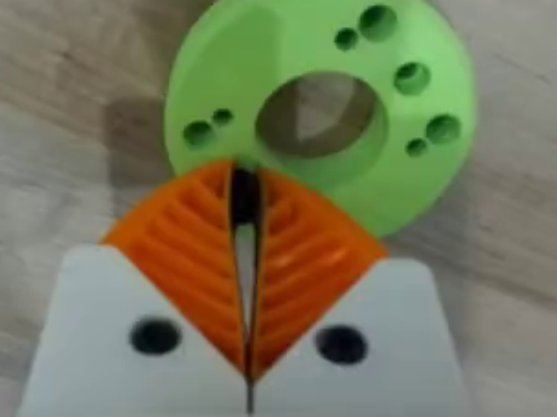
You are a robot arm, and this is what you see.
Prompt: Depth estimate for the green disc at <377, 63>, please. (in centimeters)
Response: Roughly 20.2 cm from the viewpoint.

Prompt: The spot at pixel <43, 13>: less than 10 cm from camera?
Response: No

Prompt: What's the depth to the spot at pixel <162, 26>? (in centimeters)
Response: Depth: 19.6 cm.

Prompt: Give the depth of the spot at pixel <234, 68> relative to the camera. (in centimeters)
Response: Estimated at 20.1 cm.

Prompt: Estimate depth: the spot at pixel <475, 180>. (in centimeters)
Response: About 23.7 cm from the camera.

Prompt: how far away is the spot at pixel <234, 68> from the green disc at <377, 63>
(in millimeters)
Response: Around 43 mm.

